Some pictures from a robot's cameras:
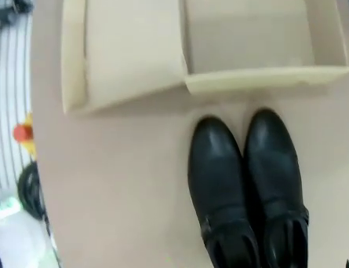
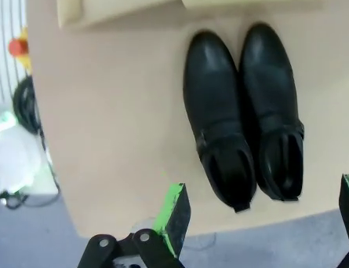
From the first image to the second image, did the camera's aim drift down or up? down
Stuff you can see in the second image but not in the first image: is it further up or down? down
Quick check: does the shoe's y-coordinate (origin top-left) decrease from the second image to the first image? no
